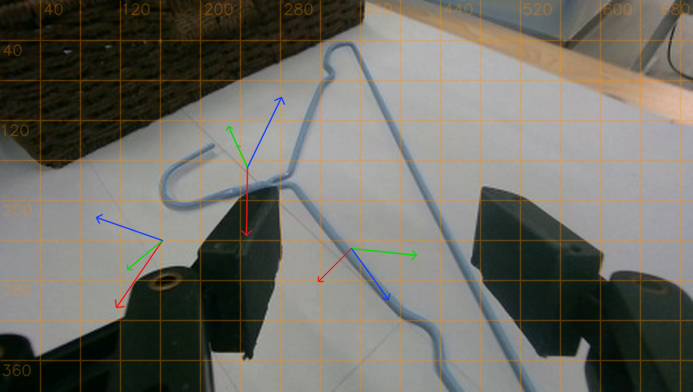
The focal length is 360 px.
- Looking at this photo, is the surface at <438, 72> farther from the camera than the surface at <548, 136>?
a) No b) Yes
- b
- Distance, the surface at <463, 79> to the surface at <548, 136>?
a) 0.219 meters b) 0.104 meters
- b
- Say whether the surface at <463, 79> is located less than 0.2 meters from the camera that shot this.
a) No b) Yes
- a
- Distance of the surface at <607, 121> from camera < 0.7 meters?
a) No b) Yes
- b
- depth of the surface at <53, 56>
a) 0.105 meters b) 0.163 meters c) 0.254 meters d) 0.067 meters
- c
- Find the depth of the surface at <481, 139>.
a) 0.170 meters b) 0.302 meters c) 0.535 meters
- b
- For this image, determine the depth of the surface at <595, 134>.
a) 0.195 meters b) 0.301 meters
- b
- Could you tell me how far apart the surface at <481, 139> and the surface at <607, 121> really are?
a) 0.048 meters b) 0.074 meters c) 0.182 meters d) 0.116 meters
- d
